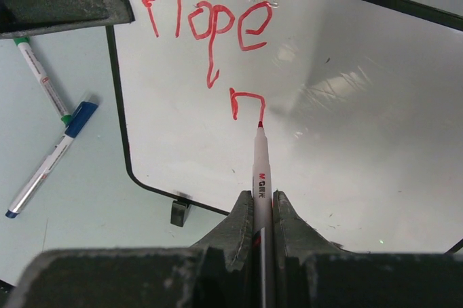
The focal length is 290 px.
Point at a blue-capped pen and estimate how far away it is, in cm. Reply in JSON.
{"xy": [87, 108], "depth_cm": 30.6}
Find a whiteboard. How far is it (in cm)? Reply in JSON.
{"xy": [409, 114], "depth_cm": 18.2}
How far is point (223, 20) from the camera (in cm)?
17.0
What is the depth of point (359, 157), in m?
0.21
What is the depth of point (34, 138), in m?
0.31
